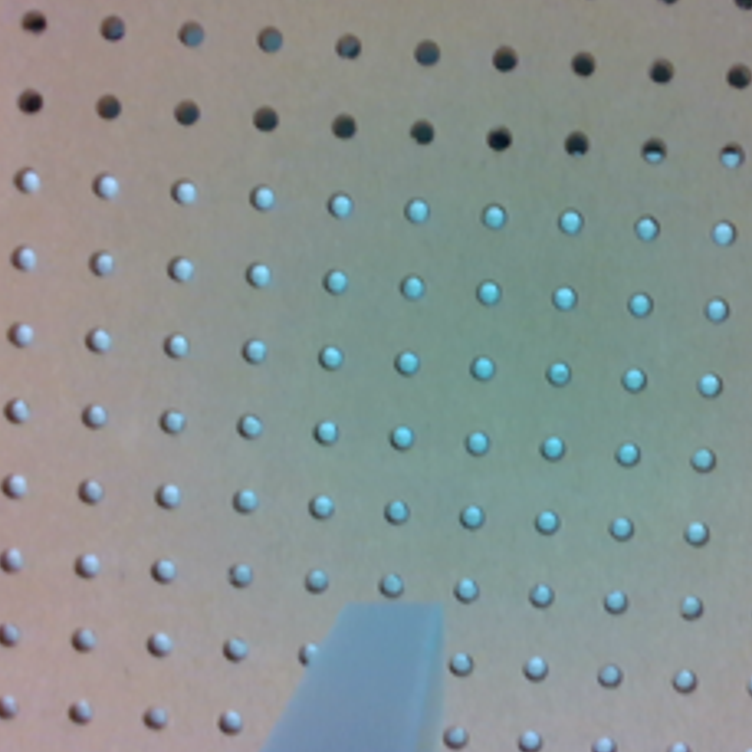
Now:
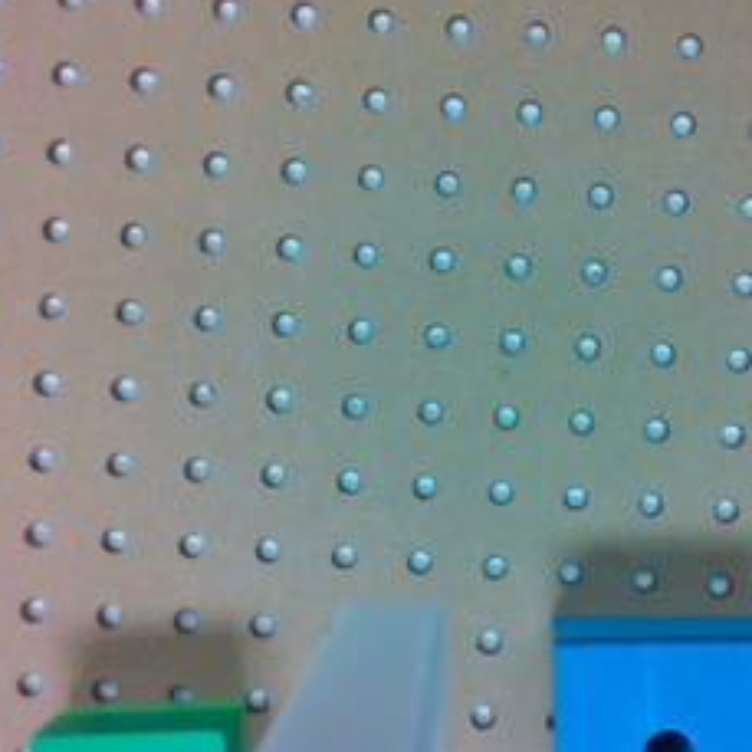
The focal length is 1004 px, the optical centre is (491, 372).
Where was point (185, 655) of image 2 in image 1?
out of view
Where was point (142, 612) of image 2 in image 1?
out of view
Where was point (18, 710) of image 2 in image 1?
out of view
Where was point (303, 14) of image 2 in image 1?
[561, 297]
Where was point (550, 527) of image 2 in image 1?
out of view
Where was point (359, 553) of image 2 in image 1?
out of view
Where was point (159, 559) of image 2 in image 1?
out of view
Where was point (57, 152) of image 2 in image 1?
[323, 434]
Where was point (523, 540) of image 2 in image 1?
out of view
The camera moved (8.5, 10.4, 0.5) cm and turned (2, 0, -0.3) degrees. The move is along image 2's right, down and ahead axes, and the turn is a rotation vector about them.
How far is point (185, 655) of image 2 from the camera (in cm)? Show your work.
In image 1: out of view, so can't triangulate
Depth by eye: about 33.4 cm
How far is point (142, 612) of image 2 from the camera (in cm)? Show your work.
In image 1: out of view, so can't triangulate
Depth by eye: about 33.4 cm
